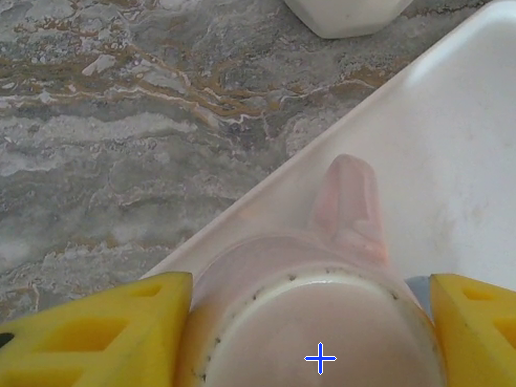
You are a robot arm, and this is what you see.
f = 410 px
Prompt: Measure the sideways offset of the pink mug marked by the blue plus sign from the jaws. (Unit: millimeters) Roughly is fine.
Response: 2 millimeters right.

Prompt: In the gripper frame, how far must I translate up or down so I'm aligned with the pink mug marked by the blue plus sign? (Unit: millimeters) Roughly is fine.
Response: 2 millimeters down.

